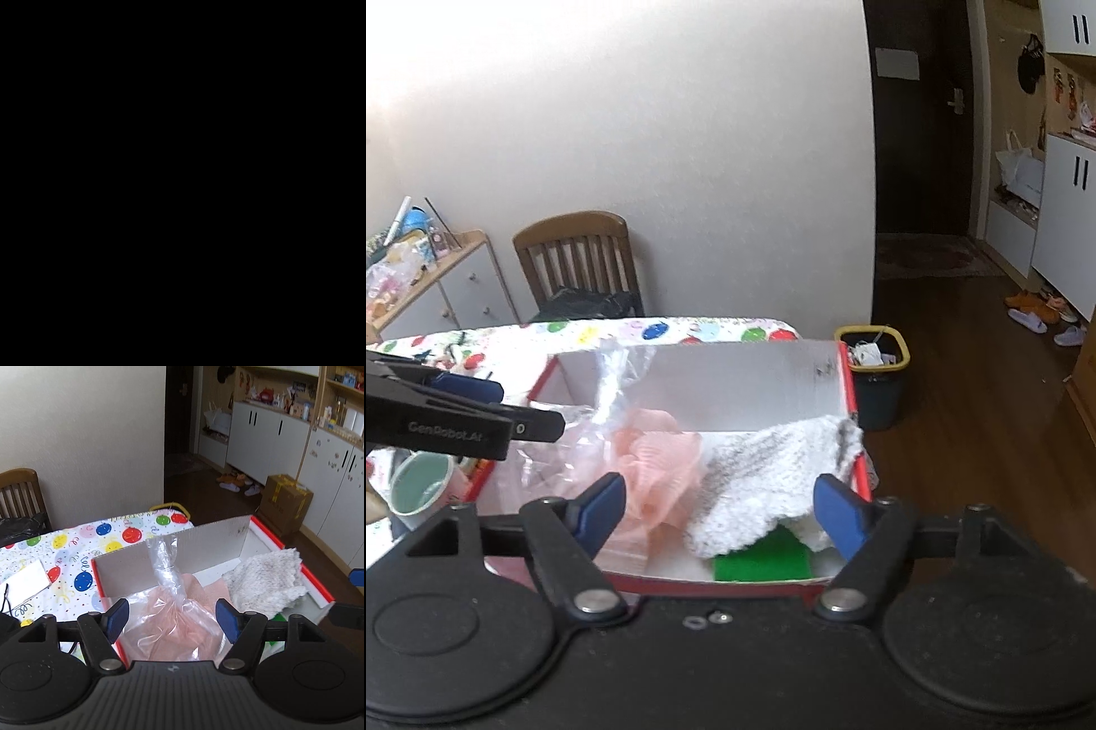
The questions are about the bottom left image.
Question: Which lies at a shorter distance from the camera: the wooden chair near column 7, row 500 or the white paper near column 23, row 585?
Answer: The white paper.

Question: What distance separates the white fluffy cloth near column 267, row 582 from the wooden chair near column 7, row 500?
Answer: 123.1 centimetres.

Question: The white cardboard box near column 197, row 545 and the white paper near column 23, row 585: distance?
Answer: 35.7 centimetres.

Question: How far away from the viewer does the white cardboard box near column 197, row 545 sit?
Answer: 35.1 centimetres.

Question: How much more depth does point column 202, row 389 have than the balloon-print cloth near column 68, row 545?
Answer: 181.3 centimetres.

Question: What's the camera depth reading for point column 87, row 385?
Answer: 70.5 centimetres.

